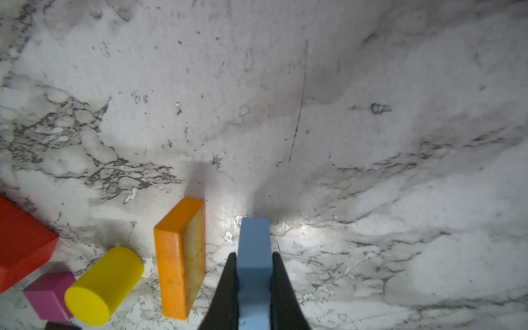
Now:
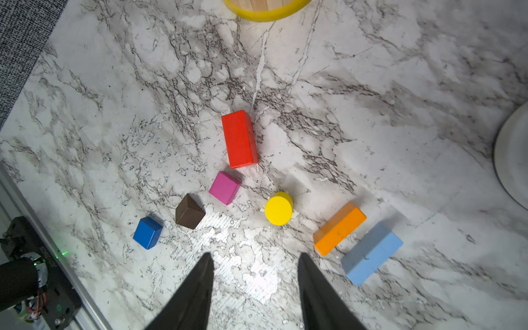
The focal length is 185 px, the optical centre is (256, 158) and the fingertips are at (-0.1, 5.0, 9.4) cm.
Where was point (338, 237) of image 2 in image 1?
[176, 287]
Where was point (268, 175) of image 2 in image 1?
[82, 241]
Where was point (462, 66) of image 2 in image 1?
out of view
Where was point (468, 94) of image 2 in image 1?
out of view
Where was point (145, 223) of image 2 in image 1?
out of view
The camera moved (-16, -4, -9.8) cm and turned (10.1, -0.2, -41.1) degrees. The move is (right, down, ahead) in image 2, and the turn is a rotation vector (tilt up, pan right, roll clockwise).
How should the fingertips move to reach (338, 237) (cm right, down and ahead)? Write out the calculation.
In image 1: (176, 287)
Lens distortion: small
Corrected for the turn = (176, 287) rotated by (-10.1, 0.2, 41.1) degrees = (84, 239)
Disparity in x = 84 - 338 = -254 px
Pixels from centre = 84 - 256 = -172 px
Depth = (focal length * move right - pixels from centre * move ahead) / disparity = (185 * (-16) - (-172) * (-9.8)) / (-254) = (-2960 - 1685.6) / (-254) = -4645.6 / (-254) = 18.3 cm
Right of the camera ~ 8.1 cm
Down from the camera ~ 7.3 cm
From the fingertips = (right, down, depth) - fingertips = (8.1, 7.3, 18.3) - (-0.1, 5.0, 9.4) = (8.2, 2.3, 8.9) cm
Between the fingers? no
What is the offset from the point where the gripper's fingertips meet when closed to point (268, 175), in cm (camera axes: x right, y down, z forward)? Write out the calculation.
In image 1: (82, 241)
Lens distortion: small
Corrected for the turn = (82, 241) rotated by (-10.1, 0.2, 41.1) degrees = (55, 135)
Disparity in x = 55 - 268 = -213 px
Pixels from centre = 55 - 256 = -201 px
Depth = (focal length * move right - pixels from centre * move ahead) / disparity = (185 * (-16) - (-201) * (-9.8)) / (-213) = (-2960 - 1969.8) / (-213) = -4929.8 / (-213) = 23.1 cm
Right of the camera ~ 1.4 cm
Down from the camera ~ 1.9 cm
From the fingertips = (right, down, depth) - fingertips = (1.4, 1.9, 23.1) - (-0.1, 5.0, 9.4) = (1.5, -3.1, 13.7) cm
Between the fingers? no
